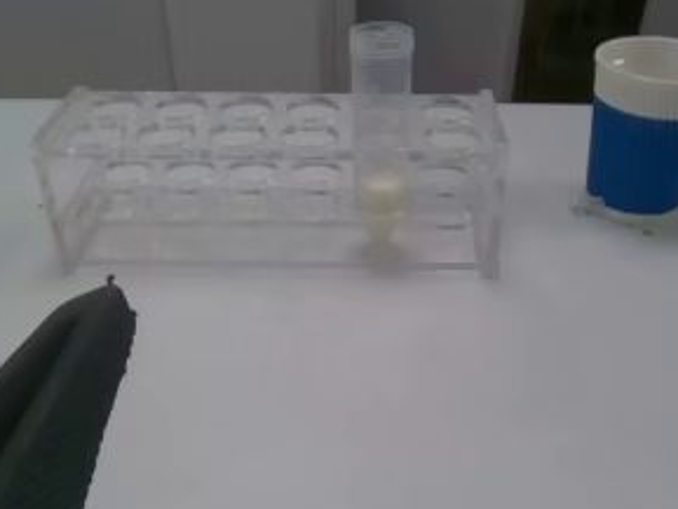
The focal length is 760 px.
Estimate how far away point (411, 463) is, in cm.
31.0
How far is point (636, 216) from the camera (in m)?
0.457
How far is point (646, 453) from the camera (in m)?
0.314
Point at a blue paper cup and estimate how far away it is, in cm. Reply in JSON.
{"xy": [655, 137], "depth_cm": 41.6}
